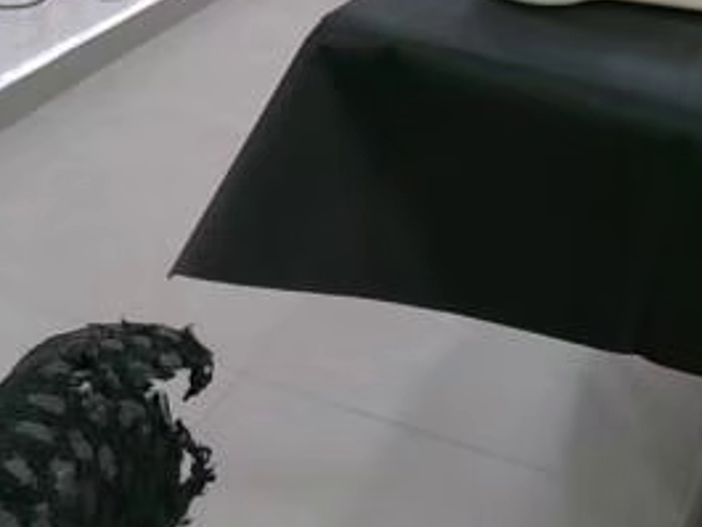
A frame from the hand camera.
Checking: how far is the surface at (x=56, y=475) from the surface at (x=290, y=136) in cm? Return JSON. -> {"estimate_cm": 36.1}
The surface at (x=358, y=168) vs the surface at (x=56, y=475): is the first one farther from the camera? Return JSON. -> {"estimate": true}
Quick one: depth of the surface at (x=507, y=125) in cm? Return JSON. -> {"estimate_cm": 38.7}
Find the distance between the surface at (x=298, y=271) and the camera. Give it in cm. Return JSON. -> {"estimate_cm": 44.8}
